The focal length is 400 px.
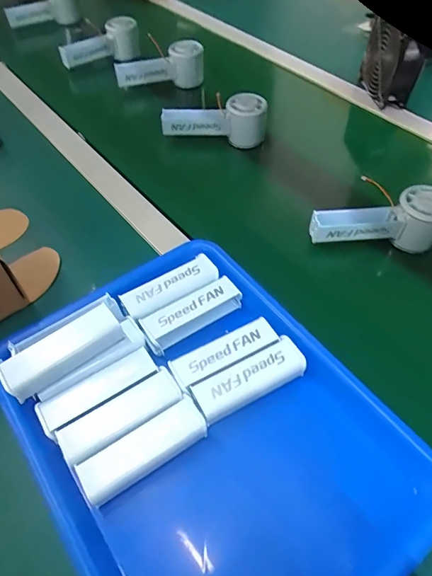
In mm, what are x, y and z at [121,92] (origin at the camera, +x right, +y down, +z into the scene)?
(-182, -378, 775)

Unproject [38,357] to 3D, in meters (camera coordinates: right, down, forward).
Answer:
(-0.149, 0.058, 0.337)

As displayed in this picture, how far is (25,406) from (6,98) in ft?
1.756

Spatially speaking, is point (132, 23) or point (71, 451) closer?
point (71, 451)

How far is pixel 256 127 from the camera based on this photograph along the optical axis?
57.6cm

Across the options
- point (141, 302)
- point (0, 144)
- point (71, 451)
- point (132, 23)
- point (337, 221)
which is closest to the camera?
point (71, 451)

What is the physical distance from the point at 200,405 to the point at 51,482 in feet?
0.442

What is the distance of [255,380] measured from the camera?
1.138ft

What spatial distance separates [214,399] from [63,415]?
4.91 inches

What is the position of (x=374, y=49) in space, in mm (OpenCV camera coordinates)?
(253, -382, 643)

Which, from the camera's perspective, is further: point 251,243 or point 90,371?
point 251,243

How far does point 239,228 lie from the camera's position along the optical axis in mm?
845

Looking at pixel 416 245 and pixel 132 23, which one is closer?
pixel 416 245

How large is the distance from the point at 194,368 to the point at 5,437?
28.9 centimetres

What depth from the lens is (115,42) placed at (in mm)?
733

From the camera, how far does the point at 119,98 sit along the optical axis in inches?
30.77

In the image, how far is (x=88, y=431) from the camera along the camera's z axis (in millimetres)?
321

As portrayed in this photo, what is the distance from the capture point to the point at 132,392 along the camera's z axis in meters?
0.339

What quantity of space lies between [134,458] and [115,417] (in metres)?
0.037

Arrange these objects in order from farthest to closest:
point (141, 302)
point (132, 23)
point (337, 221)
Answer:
point (132, 23) > point (337, 221) > point (141, 302)

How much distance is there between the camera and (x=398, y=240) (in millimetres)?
470

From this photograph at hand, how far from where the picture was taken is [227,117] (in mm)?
571
